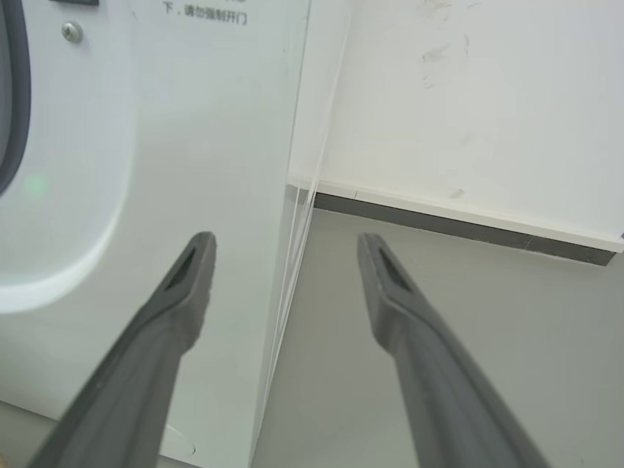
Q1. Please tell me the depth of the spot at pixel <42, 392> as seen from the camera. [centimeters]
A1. The camera is 34.7 cm from the spot at pixel <42, 392>.

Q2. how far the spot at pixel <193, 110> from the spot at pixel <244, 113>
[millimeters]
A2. My estimate is 21 mm.

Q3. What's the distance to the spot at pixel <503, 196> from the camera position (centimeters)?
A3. 78.1 cm.

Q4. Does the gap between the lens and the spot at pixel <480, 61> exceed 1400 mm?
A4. Nope

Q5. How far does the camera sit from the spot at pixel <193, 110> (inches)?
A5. About 5.4 in.

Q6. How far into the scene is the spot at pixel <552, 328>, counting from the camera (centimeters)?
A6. Maybe 68.0 cm.

